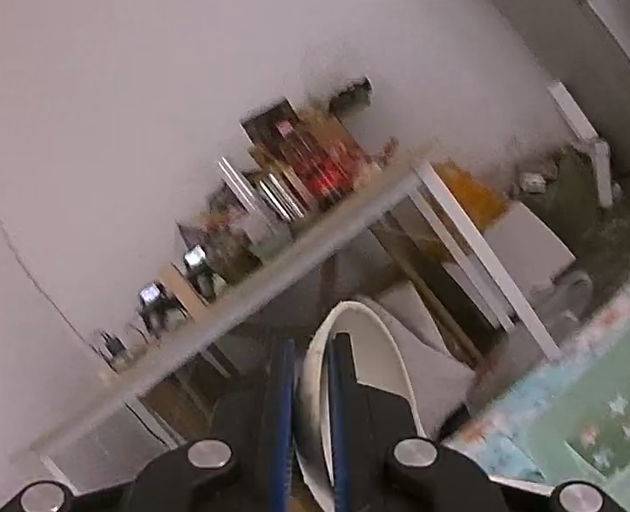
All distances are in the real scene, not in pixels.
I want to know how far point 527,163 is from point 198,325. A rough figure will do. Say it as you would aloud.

One hundred fifty-six centimetres

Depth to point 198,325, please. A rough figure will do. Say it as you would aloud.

One hundred five centimetres

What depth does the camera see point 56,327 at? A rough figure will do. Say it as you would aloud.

Two hundred forty centimetres

